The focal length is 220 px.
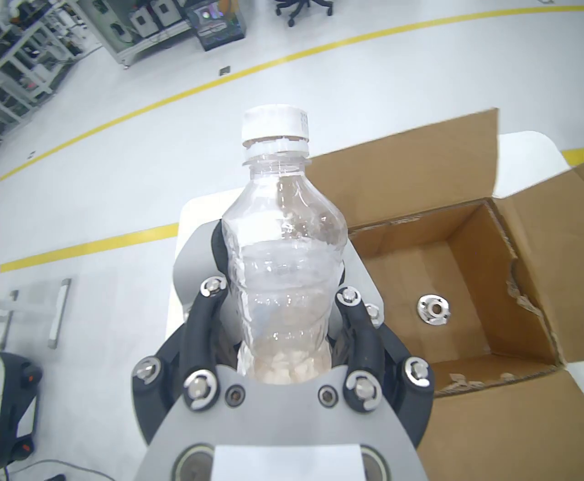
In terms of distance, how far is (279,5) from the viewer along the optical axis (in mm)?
2051

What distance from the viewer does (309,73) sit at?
1.686 m

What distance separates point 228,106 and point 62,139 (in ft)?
7.036

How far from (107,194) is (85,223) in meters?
0.291

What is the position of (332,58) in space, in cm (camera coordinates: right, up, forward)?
(38.9, 148.9, 169.4)

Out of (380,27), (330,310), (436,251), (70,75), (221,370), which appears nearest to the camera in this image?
(221,370)

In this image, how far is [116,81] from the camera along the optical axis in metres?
2.458

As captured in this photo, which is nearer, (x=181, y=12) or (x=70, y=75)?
(x=181, y=12)

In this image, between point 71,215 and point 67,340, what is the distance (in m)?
1.048

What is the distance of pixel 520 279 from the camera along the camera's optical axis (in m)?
0.275

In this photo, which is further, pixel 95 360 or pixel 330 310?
pixel 95 360

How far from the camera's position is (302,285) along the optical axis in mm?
90

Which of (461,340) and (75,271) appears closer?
(461,340)

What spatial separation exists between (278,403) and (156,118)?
8.281ft

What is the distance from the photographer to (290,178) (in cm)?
9.6

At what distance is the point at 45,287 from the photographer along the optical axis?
4.912 feet

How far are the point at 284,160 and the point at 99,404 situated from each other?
1.690m

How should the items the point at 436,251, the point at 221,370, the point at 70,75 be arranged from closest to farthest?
the point at 221,370 → the point at 436,251 → the point at 70,75

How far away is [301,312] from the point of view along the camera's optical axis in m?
0.092

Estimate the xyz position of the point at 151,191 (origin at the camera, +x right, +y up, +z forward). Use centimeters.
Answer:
(-99.7, 38.9, 160.4)

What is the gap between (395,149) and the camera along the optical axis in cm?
28.5

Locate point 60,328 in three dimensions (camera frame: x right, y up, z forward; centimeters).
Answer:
(-147.4, -56.3, 133.1)

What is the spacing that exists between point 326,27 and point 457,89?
132.9 cm
